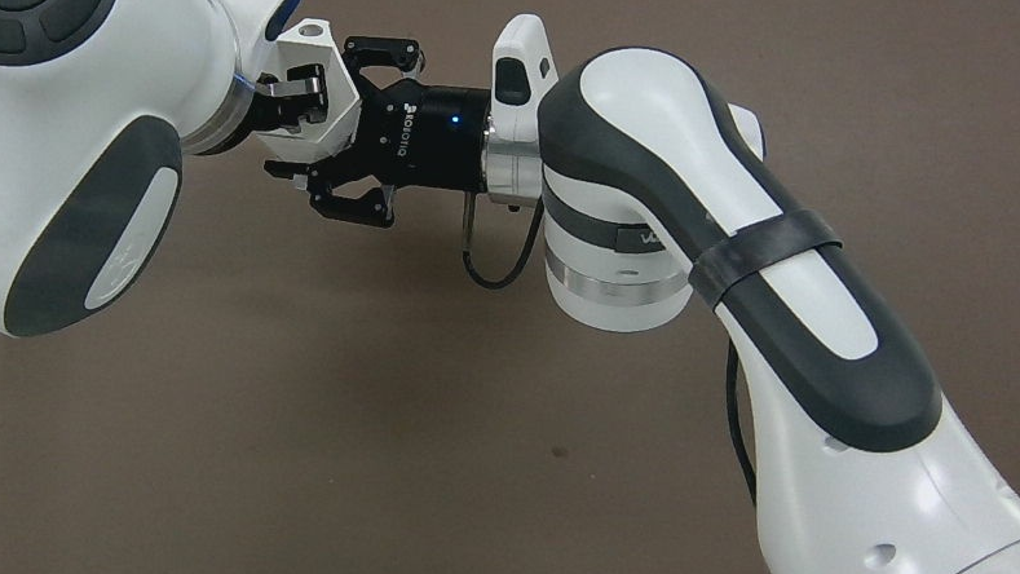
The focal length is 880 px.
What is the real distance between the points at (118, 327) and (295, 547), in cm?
26.8
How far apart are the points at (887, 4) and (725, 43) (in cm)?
16.7
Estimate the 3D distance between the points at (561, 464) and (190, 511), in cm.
35.5
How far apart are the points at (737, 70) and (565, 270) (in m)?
0.451
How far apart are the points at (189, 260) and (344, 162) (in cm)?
26.8
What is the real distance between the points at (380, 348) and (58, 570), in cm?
36.3
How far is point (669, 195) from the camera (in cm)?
43.0
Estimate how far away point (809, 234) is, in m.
0.405
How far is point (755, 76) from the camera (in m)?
0.873
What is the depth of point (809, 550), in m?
0.381
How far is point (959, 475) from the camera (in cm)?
36.3
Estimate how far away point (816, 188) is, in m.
0.853
